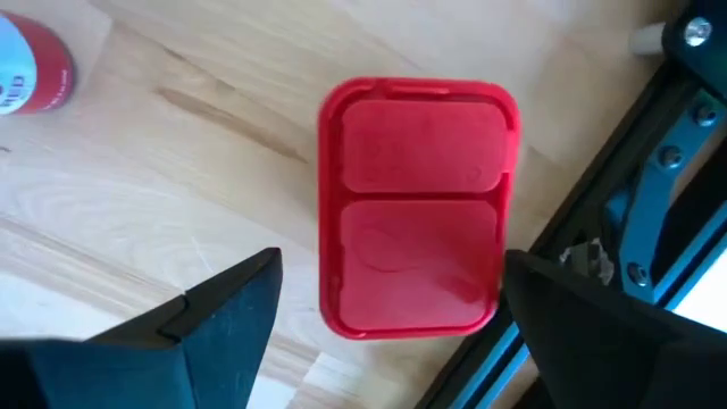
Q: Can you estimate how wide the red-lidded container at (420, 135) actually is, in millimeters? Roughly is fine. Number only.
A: 47
